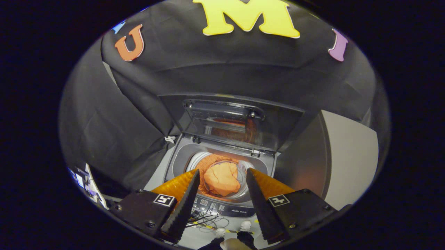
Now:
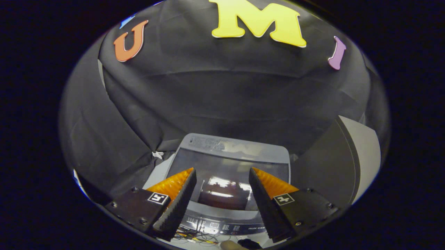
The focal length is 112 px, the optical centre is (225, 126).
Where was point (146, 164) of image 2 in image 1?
[159, 148]
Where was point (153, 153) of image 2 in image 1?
[166, 138]
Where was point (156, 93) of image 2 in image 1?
[165, 85]
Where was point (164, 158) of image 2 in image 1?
[176, 141]
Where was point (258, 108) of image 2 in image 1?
[258, 96]
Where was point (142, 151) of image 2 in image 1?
[155, 137]
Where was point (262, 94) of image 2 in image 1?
[260, 84]
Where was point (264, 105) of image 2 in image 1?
[263, 93]
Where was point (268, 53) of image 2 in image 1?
[262, 45]
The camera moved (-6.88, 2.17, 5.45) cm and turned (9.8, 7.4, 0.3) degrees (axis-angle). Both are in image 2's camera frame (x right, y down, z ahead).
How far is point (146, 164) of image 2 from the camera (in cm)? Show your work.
Same point in image 1: (159, 148)
Lens distortion: too large to triangulate
Depth: about 91.7 cm
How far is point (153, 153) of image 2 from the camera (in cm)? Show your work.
Same point in image 1: (166, 138)
Lens distortion: too large to triangulate
Depth: about 94.0 cm
